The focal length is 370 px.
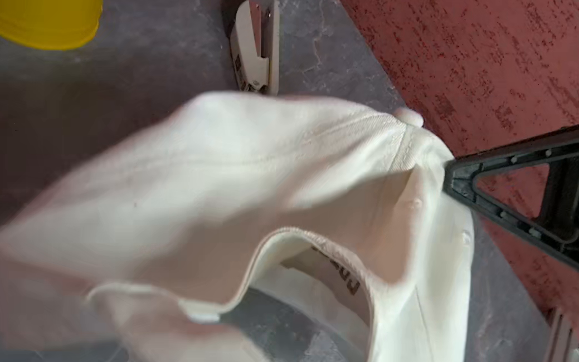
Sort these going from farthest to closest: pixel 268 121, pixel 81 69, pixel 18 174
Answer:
pixel 81 69 → pixel 18 174 → pixel 268 121

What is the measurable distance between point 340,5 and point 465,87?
0.25m

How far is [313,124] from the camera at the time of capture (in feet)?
0.57

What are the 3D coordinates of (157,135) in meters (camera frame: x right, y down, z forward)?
(-0.048, -0.015, 0.157)

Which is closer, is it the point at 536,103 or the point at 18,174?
the point at 18,174

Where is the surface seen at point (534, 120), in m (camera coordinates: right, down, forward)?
(0.382, -0.090, 0.536)

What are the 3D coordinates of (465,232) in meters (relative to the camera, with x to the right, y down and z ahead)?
(0.087, 0.024, 0.172)

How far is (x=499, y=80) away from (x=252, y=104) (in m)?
0.53

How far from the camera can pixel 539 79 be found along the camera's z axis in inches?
20.41

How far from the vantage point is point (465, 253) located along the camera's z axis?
16.1cm

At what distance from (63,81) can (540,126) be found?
0.59 m

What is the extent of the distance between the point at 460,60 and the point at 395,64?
120 mm

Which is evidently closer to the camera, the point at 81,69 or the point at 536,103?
the point at 81,69

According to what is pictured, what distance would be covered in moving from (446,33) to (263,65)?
340mm

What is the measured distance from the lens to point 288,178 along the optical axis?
16.6 cm

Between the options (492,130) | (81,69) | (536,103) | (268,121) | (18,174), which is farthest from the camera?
(492,130)

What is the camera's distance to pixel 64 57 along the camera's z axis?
363 mm

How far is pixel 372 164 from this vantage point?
17.2cm

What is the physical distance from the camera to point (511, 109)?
55.7 centimetres

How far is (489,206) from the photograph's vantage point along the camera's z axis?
176 mm

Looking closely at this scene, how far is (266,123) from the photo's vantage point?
0.557 feet

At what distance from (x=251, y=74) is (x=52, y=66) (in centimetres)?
16.8
